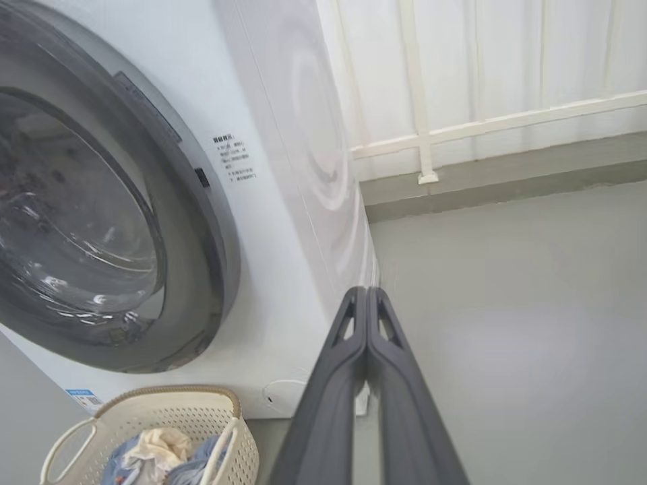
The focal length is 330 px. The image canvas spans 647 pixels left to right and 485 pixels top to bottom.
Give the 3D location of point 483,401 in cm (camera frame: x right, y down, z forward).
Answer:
(25.7, 25.7, 51.2)

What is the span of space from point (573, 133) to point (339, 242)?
3.548 ft

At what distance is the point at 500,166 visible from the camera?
110.0 centimetres

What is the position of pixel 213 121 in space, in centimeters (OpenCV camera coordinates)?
(-10.3, -11.5, 32.5)

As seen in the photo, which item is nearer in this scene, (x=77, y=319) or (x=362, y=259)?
(x=77, y=319)

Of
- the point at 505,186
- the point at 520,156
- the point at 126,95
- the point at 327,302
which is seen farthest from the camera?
the point at 520,156

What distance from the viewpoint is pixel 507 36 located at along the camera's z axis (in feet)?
3.06

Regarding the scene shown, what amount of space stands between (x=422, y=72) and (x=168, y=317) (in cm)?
101.9

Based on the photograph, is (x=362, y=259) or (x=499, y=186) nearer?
(x=362, y=259)

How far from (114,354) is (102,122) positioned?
0.34 metres

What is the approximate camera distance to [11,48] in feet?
0.96

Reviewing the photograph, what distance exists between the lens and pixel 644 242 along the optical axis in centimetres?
68.9

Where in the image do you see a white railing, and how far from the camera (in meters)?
(530, 114), 1.007 meters

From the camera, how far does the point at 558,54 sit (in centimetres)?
91.0

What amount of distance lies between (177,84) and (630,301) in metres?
0.81

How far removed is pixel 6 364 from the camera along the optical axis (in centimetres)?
106.5

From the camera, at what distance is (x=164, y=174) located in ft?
1.03

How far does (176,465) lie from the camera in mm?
496
